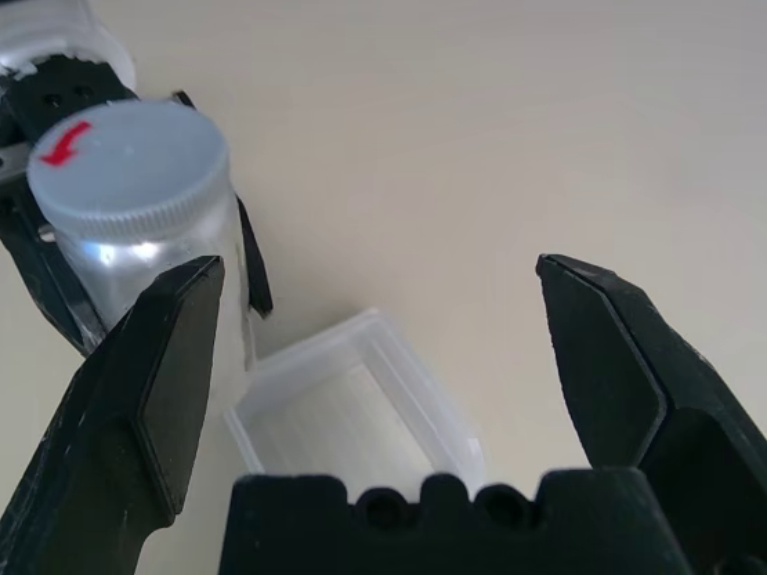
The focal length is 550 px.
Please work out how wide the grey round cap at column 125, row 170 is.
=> 48 mm.
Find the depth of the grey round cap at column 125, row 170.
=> 135 mm.
